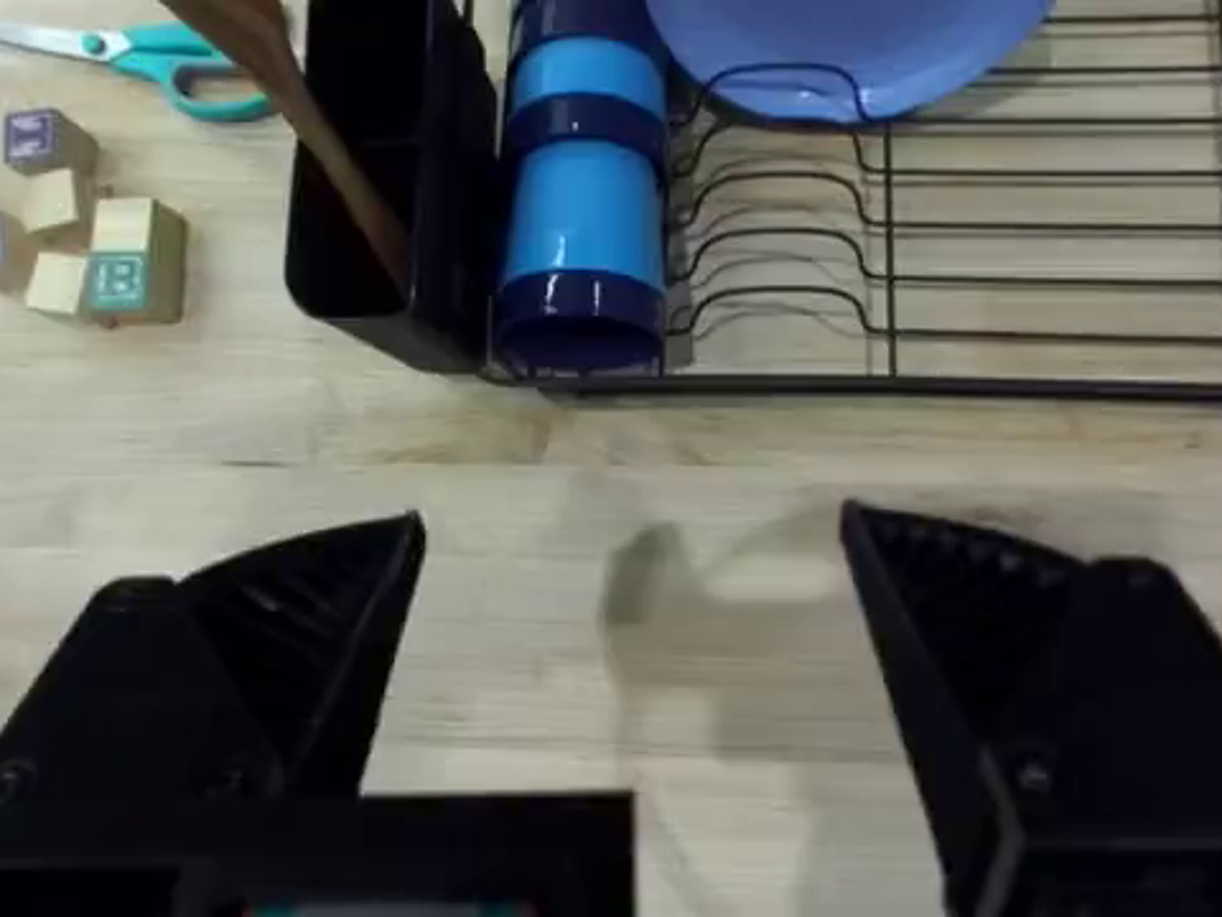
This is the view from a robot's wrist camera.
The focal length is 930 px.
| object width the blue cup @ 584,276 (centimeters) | 7 |
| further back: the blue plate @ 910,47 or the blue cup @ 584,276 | blue plate |
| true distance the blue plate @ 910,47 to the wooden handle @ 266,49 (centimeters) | 28 |
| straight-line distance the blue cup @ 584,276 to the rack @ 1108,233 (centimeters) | 27 |
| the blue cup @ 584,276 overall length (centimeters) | 11 |
